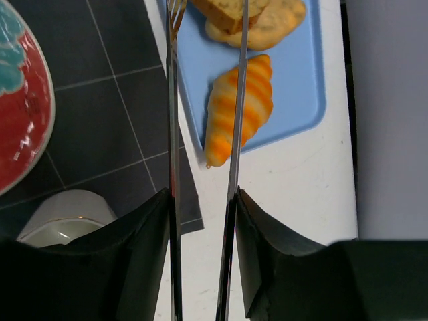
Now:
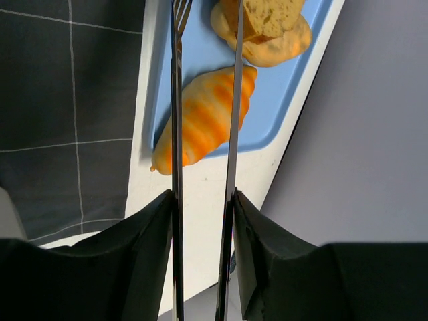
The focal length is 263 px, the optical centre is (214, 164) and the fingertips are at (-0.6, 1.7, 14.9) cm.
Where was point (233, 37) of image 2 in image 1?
[226, 35]
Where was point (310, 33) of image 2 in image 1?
[301, 2]
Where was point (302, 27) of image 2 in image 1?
[288, 1]
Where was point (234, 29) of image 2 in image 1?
[222, 28]
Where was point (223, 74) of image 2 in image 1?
[235, 68]
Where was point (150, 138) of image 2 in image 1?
[198, 140]
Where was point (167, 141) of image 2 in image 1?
[209, 136]
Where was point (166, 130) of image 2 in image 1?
[208, 129]
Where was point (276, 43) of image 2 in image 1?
[268, 23]
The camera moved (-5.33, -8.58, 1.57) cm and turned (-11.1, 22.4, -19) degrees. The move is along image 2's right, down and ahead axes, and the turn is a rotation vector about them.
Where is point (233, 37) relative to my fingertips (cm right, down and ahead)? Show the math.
In image 1: (226, 35)
Lens distortion: small
With the camera's turn undone = (226, 35) rotated by (11.1, -22.4, 19) degrees = (175, -45)
Parallax in y = -45 - 37 = -82 px
Pixels from centre = -45 - 164 = -209 px
Depth = (focal length · move down - pixels from centre · move ahead) / parallax = (263 · (-8.58) - (-209) · 1.57) / (-82) = (-2256.54 - (-328.13)) / (-82) = -1928.41 / (-82) = 23.5 cm
Right of the camera ≈ 1.7 cm
Down from the camera ≈ -11.5 cm
From the fingertips = (right, down, depth) - fingertips = (1.7, -11.5, 23.5) - (-0.6, 1.7, 14.9) = (2.3, -13.2, 8.6) cm
If I closed now, would that point be between the fingertips? no
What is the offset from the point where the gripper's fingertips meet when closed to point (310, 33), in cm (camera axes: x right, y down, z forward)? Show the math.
In image 1: (301, 2)
Lens distortion: small
With the camera's turn undone = (301, 2) rotated by (11.1, -22.4, 19) degrees = (259, -34)
Parallax in y = -34 - 33 = -67 px
Pixels from centre = -34 - 164 = -198 px
Depth = (focal length · move down - pixels from centre · move ahead) / parallax = (263 · (-8.58) - (-198) · 1.57) / (-67) = (-2256.54 - (-310.86)) / (-67) = -1945.68 / (-67) = 29.0 cm
Right of the camera ≈ 10.8 cm
Down from the camera ≈ -14.6 cm
From the fingertips = (right, down, depth) - fingertips = (10.8, -14.6, 29.0) - (-0.6, 1.7, 14.9) = (11.4, -16.3, 14.1) cm
If I closed now, would that point be between the fingertips? no
